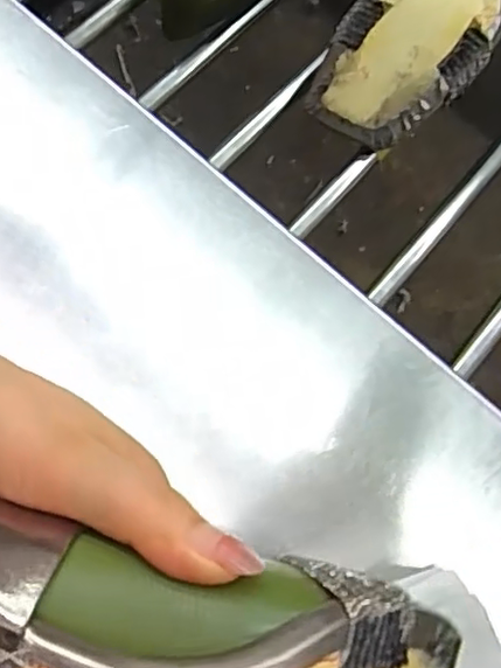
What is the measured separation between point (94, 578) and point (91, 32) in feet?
1.237

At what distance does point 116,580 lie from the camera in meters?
0.198

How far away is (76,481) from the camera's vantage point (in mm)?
204

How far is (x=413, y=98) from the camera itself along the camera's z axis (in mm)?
441

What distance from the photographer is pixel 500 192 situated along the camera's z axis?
0.713 meters

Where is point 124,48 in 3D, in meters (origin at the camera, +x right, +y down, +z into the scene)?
(-0.120, -0.273, 0.637)

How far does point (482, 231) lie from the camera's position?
710 millimetres

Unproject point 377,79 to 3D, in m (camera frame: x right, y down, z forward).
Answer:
(0.078, -0.160, 0.443)

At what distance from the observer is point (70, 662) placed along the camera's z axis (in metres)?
0.176

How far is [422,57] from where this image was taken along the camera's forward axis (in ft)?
1.419

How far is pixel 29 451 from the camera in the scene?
0.208 meters

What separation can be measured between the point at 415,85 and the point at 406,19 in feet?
0.134

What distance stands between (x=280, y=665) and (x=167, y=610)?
0.033 meters

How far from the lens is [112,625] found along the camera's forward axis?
0.637 ft

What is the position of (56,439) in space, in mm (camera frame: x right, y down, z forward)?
(-59, 31, 210)
